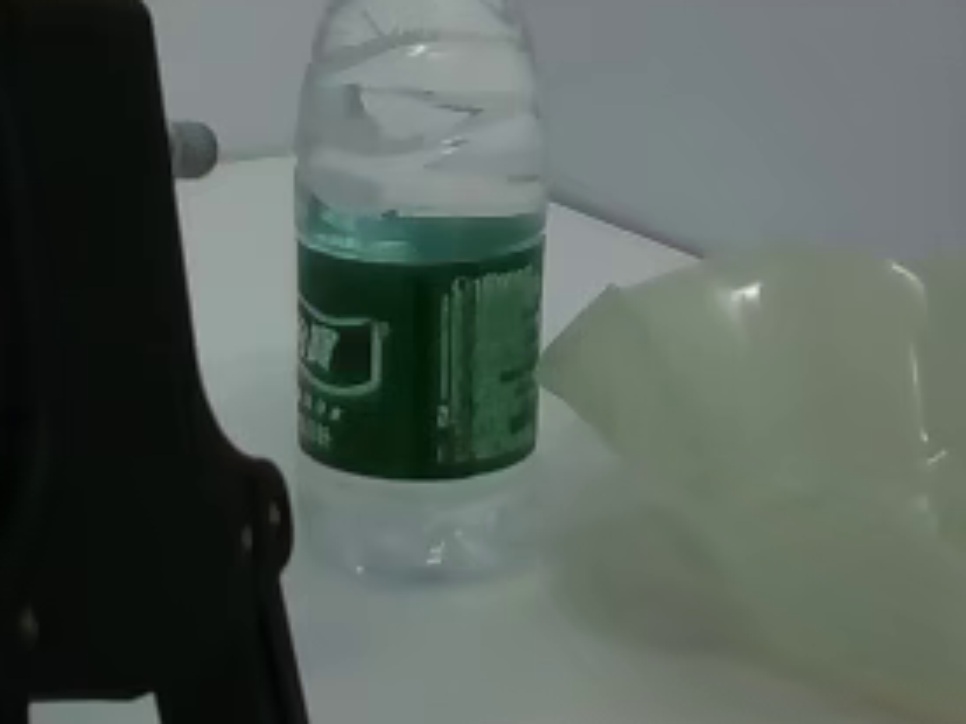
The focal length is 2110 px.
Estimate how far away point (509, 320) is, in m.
0.489
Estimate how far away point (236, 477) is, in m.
0.299
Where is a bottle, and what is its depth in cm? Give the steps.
Location: (421, 190)
Edges: (299, 195), (544, 195)
Size in pixels = 544 − 299 = 245 px
Physical size ≈ 5.6 cm
Depth = focal length × physical size / size in pixels = 2110 × 5.6 / 245 = 48.2 cm
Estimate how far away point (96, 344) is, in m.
0.270
